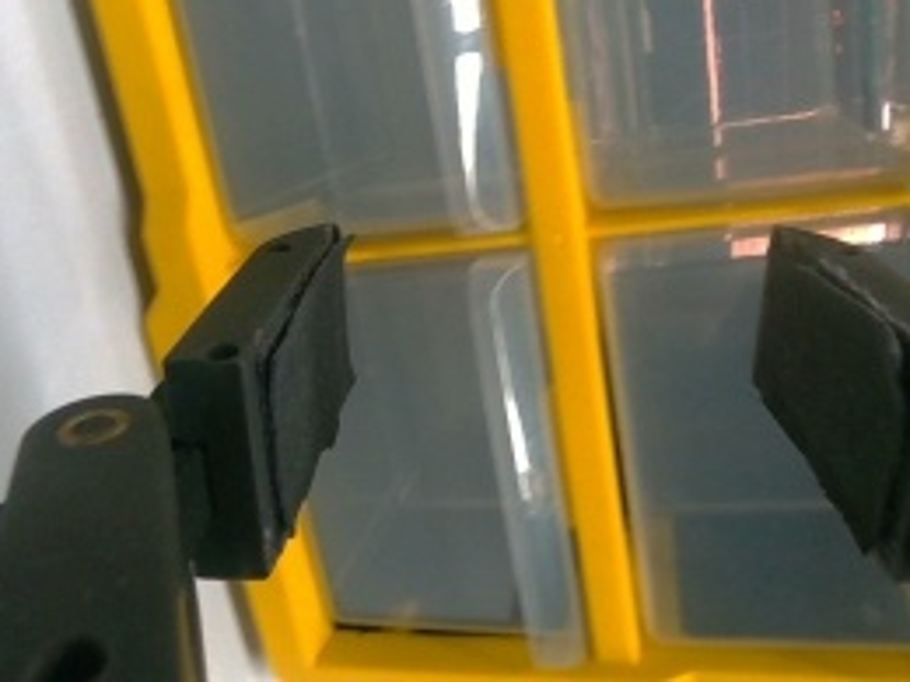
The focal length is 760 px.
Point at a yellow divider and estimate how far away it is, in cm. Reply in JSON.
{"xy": [575, 368], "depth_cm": 18.3}
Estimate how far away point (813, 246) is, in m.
0.099
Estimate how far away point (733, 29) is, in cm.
16.0
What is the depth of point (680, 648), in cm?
20.4
